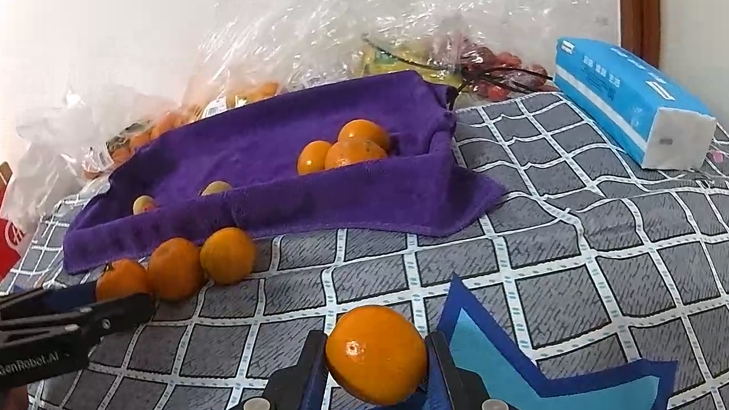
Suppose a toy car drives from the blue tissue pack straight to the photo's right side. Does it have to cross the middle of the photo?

no

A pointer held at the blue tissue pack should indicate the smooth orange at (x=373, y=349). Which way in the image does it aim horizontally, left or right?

left

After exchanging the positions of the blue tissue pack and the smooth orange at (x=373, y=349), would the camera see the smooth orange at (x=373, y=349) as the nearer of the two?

no

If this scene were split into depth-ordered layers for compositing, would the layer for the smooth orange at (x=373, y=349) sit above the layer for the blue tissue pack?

yes

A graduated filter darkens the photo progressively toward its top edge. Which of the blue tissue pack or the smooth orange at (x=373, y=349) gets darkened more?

the blue tissue pack

